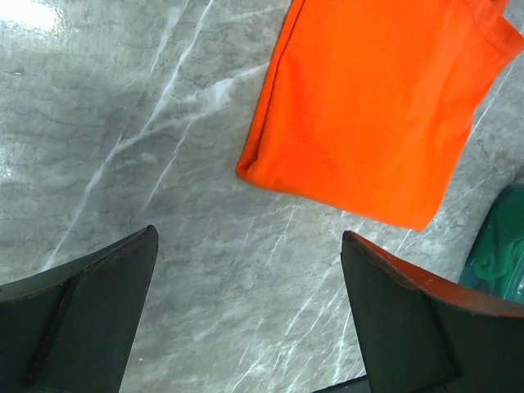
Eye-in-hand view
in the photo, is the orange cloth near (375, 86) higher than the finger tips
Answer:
Yes.
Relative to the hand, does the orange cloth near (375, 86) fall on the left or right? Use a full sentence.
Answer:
In the photo, the orange cloth is found to the right of the gripper.
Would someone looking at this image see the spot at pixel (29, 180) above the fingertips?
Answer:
Yes.
